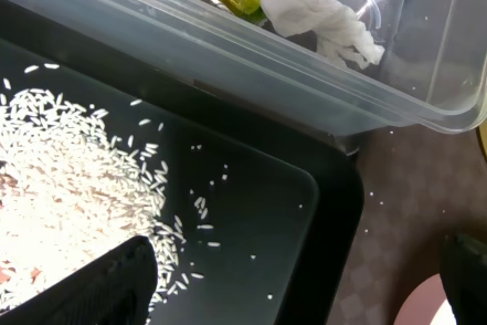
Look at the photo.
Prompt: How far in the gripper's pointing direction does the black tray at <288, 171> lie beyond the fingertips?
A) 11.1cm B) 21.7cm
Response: A

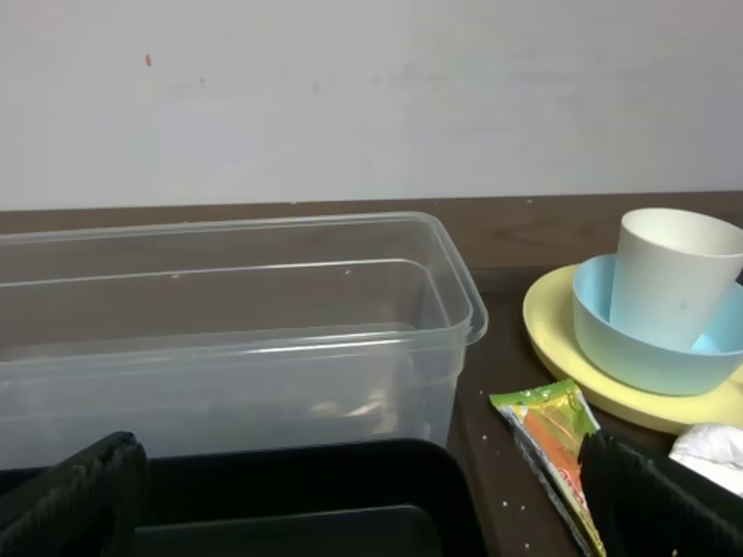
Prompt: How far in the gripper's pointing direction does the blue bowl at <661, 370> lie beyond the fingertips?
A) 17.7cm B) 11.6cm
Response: A

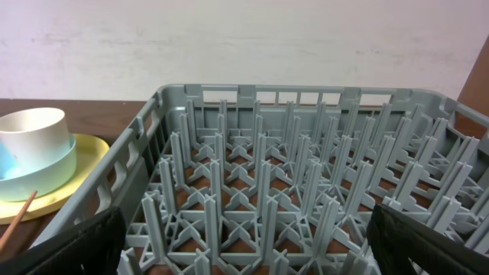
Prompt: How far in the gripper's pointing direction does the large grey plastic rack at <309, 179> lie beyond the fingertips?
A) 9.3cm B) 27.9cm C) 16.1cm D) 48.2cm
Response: C

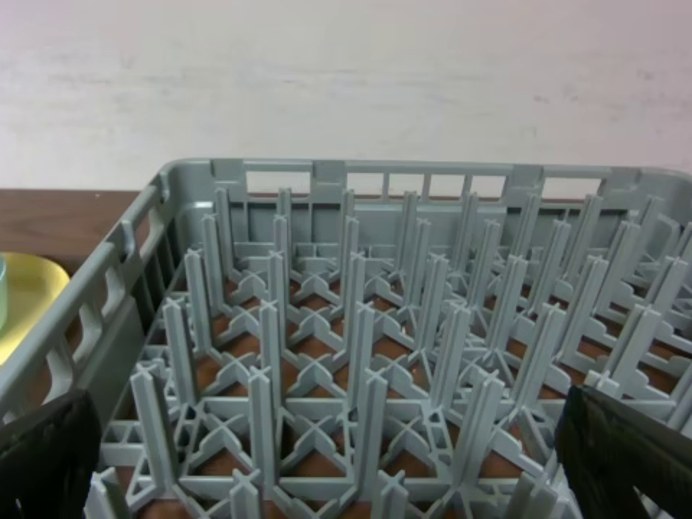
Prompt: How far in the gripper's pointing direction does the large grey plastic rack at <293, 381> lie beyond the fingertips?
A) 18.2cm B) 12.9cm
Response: A

